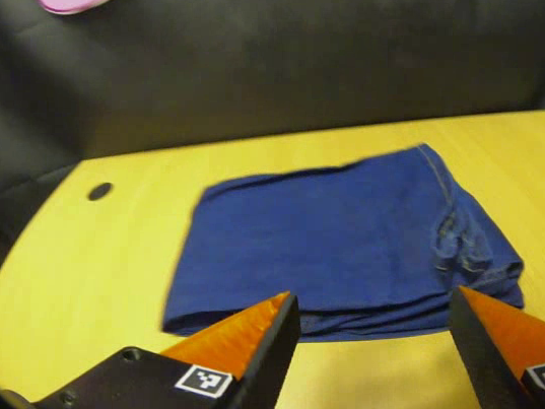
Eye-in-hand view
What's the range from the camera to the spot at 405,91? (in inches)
Roughly 18.5 inches.
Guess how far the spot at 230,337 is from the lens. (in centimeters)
Roughly 11.8 centimeters.
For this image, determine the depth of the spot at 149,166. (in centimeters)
Roughly 58.5 centimeters.
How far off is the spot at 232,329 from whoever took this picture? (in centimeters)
Roughly 12.4 centimeters.
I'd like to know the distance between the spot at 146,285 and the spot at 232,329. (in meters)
Roughly 0.249 meters.
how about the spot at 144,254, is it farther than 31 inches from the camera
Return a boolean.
False
